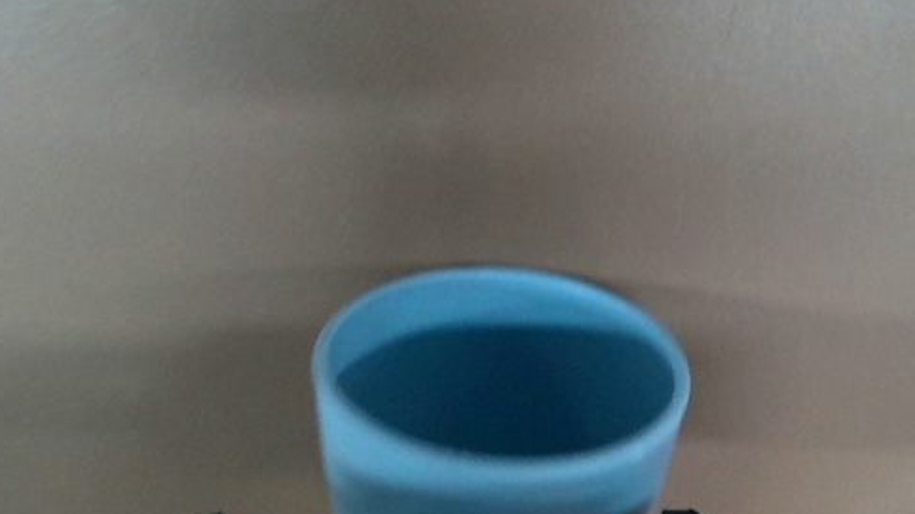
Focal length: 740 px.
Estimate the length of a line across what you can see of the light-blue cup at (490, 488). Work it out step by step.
Actual size ≈ 7.1 cm
Endpoints: (329, 488), (659, 488)
Apparent size = 659 - 329 = 330 px
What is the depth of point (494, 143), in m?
0.172
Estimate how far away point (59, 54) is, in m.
0.173
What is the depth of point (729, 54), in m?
0.161
